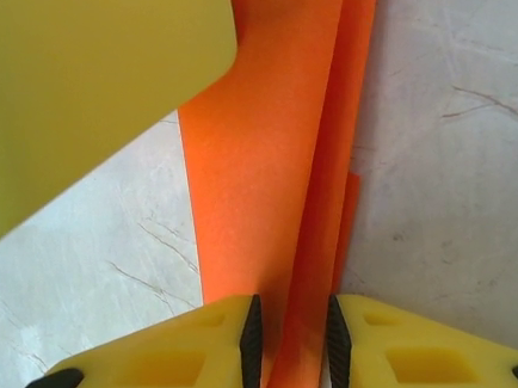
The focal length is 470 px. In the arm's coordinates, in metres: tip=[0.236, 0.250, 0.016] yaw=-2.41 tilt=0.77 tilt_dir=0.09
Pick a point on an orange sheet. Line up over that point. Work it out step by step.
Orange sheet: at (248, 130)
Spot straight below the gripper: (305, 312)
Offset right in the image: about -0.011 m
Offset up in the image: about 0.038 m
Image right, in the arm's axes = (cos(yaw), sin(yaw)) = (cos(-2.41), sin(-2.41)) = (-0.744, -0.668)
Image up, in the arm's axes = (-sin(yaw), cos(yaw)) = (0.668, -0.744)
Move = offset right * image right + offset up * image up = -0.011 * (-0.744, -0.668) + 0.038 * (0.668, -0.744) = (0.034, -0.021) m
Goal = tip + move = (0.236, 0.250) + (0.034, -0.021) = (0.270, 0.229) m
Length of the move = sqrt(0.034^2 + (-0.021)^2) = 0.040 m
Lined up already (within 0.02 m)? 0.040 >= 0.02, so no
